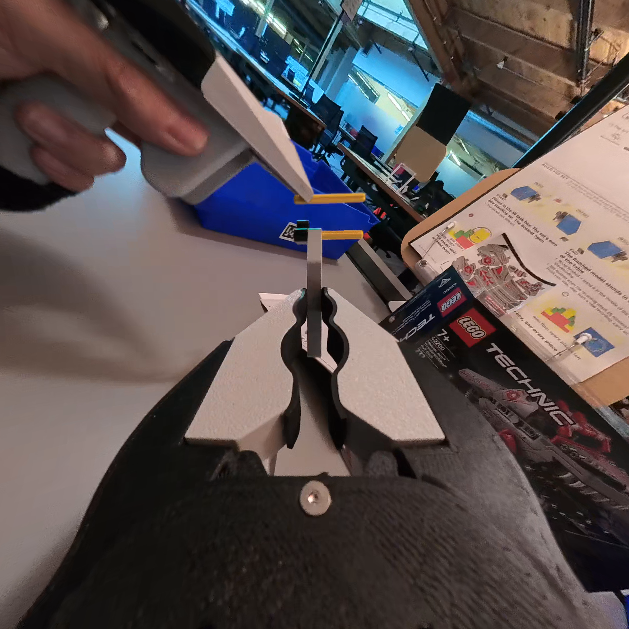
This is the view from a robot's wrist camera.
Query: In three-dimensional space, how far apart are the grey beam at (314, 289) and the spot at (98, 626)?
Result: 0.120m
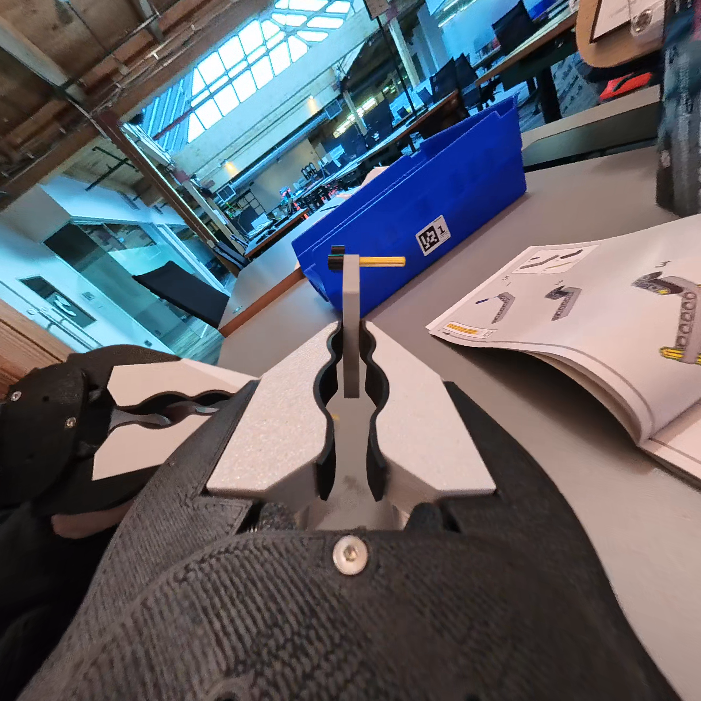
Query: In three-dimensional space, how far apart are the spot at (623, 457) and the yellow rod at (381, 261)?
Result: 0.138m
